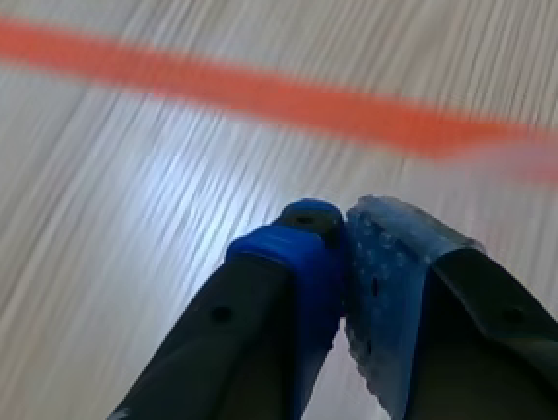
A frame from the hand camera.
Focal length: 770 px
Measured from the camera, the surface at x=405, y=166 is 0.25 m away.
Between the surface at x=28, y=356 and the surface at x=302, y=284, the one more in the foreground is the surface at x=302, y=284.
Of the two, the surface at x=366, y=415 and the surface at x=158, y=279, the farther is the surface at x=158, y=279.
The surface at x=510, y=349 is at a depth of 0.08 m.
From the viewpoint of this photo, the surface at x=389, y=337 is 0.10 m away.
The distance from the surface at x=510, y=349 to the surface at x=28, y=356 is 0.20 m.
